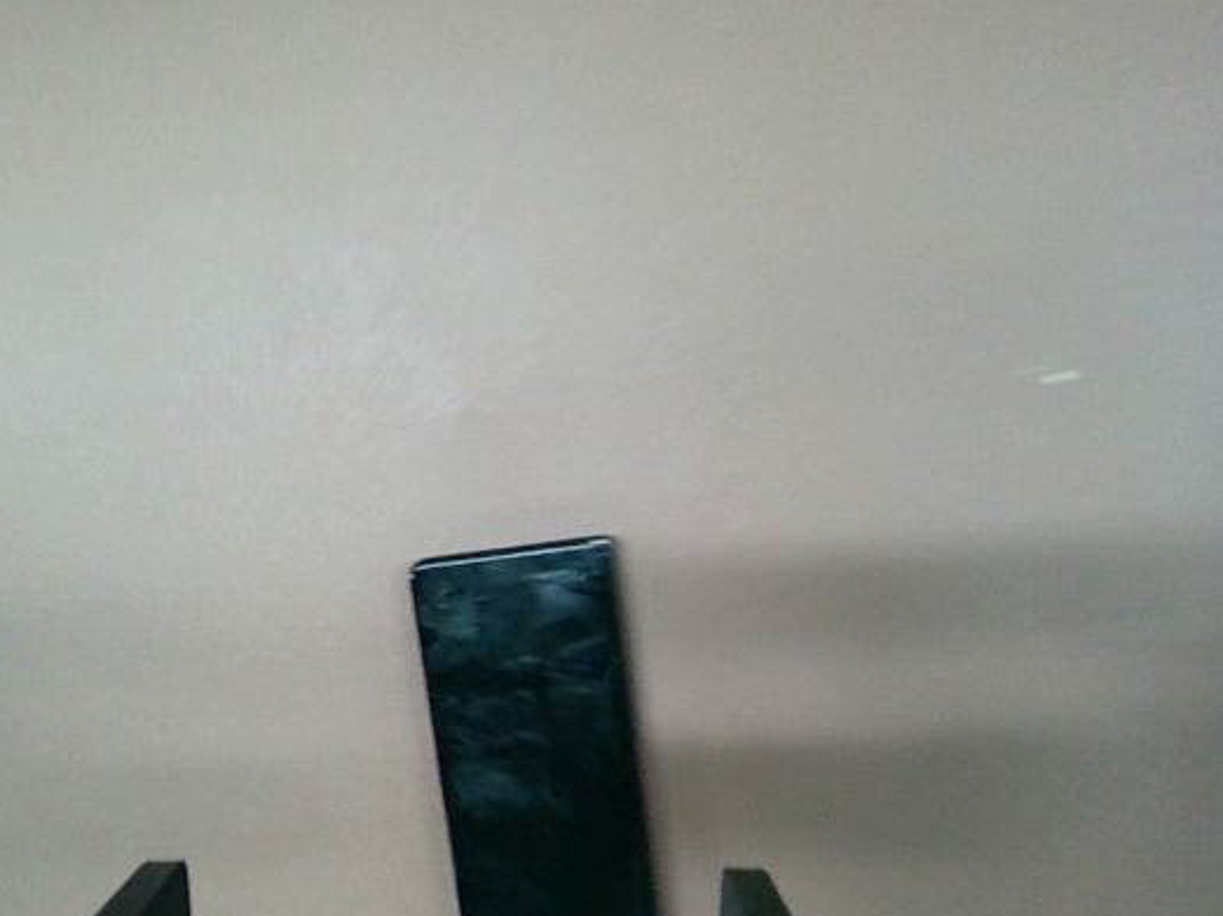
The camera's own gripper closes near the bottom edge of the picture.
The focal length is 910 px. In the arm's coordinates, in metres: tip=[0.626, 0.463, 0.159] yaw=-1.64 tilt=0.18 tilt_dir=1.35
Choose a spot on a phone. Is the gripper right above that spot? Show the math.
Phone: pixel (521, 626)
Going straight down, the gripper lands at: (567, 695)
Gap right in the picture ≈ -0.016 m
Gap up in the picture ≈ 0.024 m
Picture right, in the arm's axes = (cos(yaw), sin(yaw)) = (cos(-1.64), sin(-1.64)) = (-0.069, -0.998)
Picture up, in the arm's axes = (-sin(yaw), cos(yaw)) = (0.998, -0.069)
Move = gap right · picture right + gap up · picture up = -0.016 · (-0.069, -0.998) + 0.024 · (0.998, -0.069) = (0.025, 0.014) m
Target = tip + move = (0.626, 0.463) + (0.025, 0.014) = (0.651, 0.477) m
Distance to move = √(0.025² + 0.014²) = 0.029 m
Lined up (within 0.02 m)? 0.029 ≥ 0.02, so no
